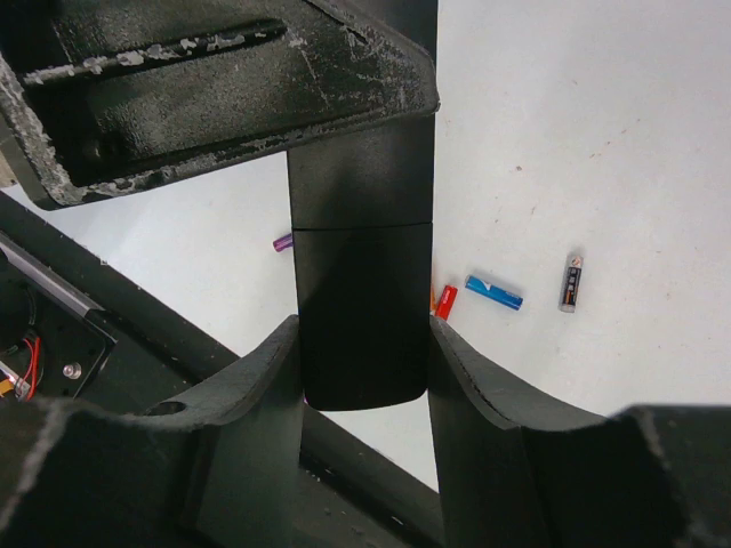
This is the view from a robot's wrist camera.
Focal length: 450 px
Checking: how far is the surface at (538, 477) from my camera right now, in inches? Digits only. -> 2.1
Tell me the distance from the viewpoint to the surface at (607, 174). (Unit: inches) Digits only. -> 13.5
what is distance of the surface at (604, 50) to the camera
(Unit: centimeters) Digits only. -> 36.1
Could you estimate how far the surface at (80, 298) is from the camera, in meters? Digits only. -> 0.403
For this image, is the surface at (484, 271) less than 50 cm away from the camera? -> Yes
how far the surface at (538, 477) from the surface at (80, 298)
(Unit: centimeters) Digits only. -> 45.1
